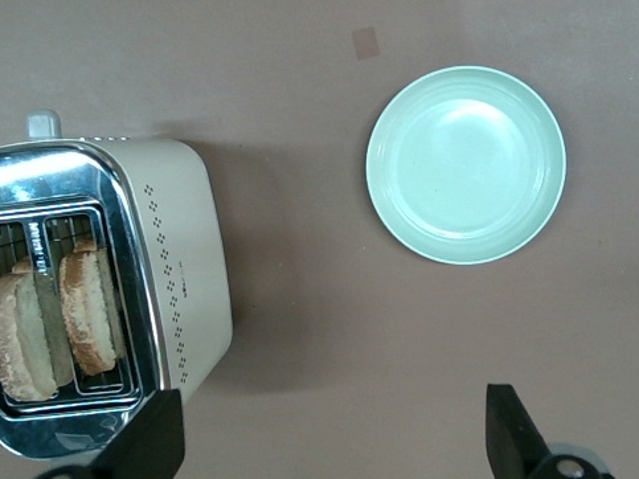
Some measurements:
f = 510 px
Which way should you move, and how far in each direction, so you point directly at the toaster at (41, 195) (centimetres)?
Answer:
Left 23.0 cm, then up 5.0 cm
How far must the end effector travel sideways and vertically to aim directly at the mint-green plate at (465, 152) (centimetres)?
Answer:
Right 10.7 cm, then up 8.3 cm
how far till the fingertips are even with the toaster
Give it in centimetres.
Answer:
21.2 cm
i need the depth for the mint-green plate
Give it in centimetres.
Answer:
52.8 cm
